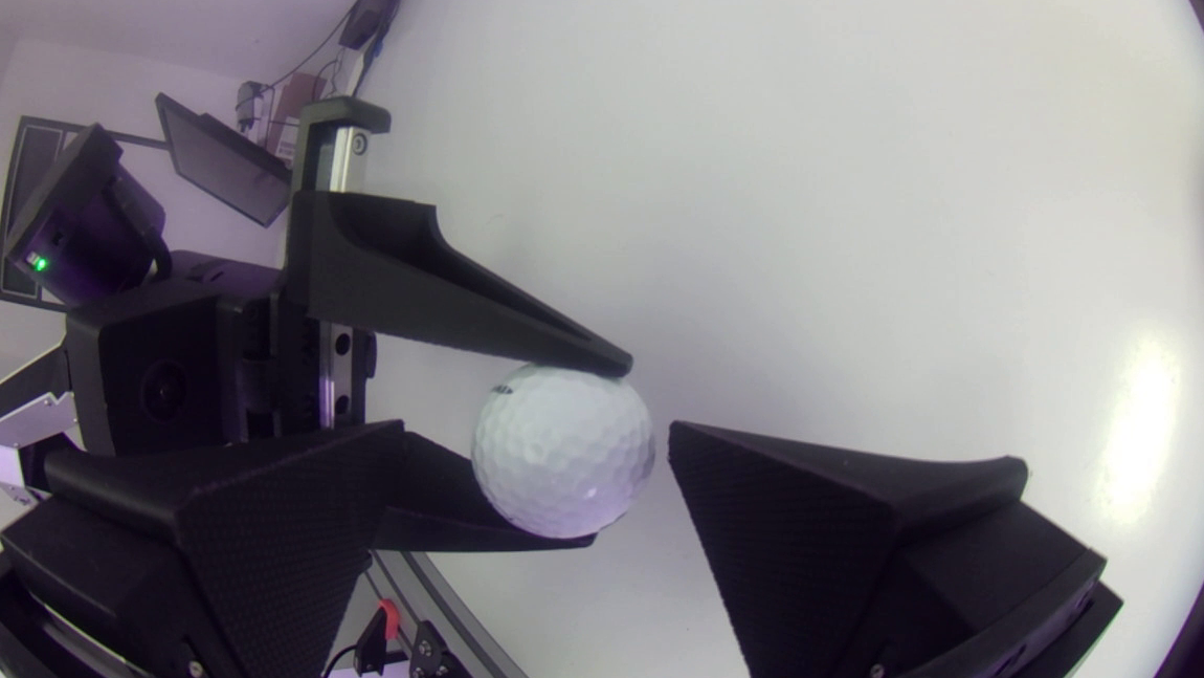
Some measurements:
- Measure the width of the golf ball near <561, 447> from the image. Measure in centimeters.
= 4.1
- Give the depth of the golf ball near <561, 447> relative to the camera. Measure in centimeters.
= 9.5
